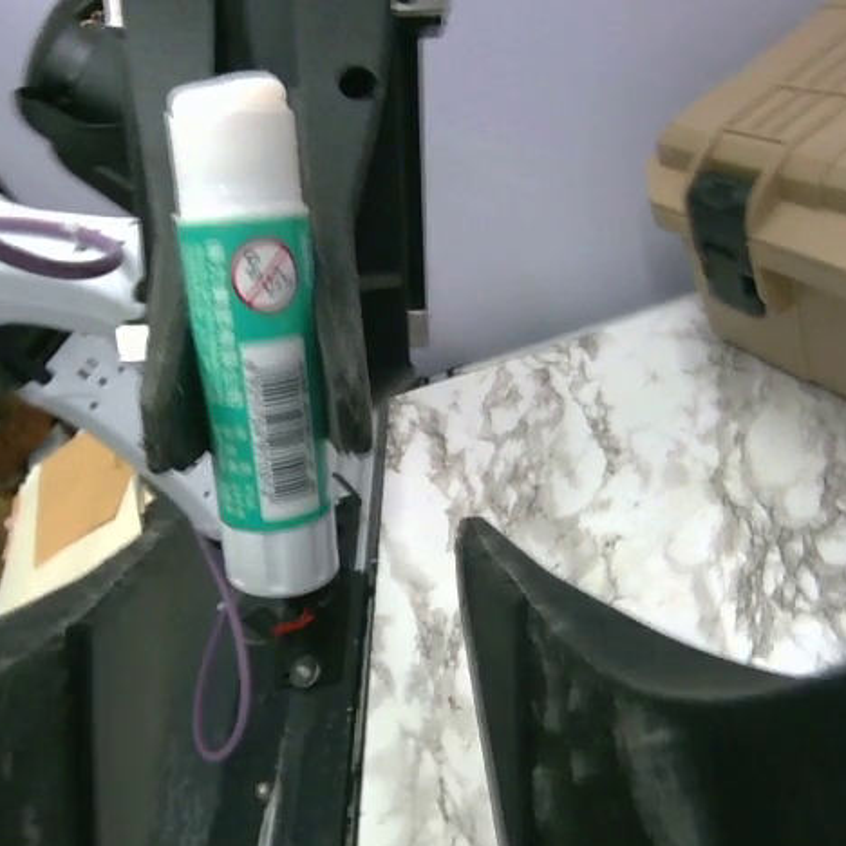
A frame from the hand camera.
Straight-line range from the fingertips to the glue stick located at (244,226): 7.2 cm.
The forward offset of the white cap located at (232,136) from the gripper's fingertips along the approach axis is 0.9 cm.
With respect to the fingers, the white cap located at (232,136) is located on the left.
